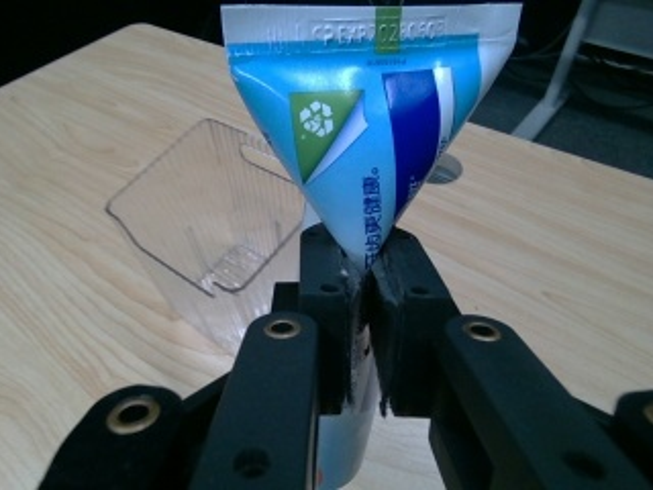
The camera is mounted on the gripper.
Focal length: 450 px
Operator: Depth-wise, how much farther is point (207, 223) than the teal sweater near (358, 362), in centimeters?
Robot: not in view
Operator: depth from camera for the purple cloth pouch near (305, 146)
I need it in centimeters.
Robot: no purple cloth pouch in view
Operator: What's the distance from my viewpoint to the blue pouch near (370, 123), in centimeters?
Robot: 7.8
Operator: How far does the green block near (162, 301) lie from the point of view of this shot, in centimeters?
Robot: no green block in view
